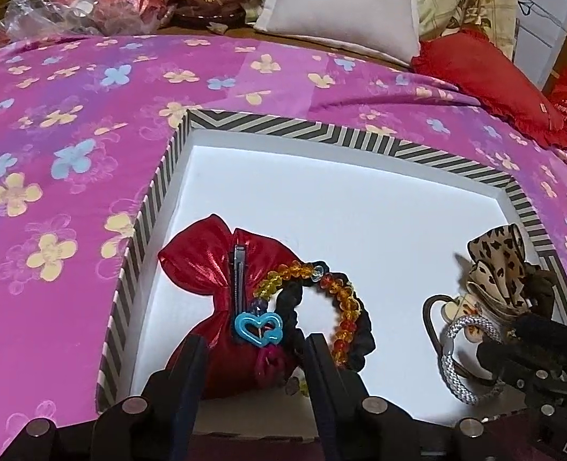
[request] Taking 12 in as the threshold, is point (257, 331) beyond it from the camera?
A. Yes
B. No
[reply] B. No
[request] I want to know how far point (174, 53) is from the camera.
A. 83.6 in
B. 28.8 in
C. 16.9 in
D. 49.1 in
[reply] C. 16.9 in
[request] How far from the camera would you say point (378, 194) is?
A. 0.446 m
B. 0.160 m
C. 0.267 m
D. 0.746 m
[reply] C. 0.267 m
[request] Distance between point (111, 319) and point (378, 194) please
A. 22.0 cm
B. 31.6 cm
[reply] A. 22.0 cm
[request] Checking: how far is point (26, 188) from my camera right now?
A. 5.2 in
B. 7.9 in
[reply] B. 7.9 in
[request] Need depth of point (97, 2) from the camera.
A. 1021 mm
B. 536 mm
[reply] B. 536 mm
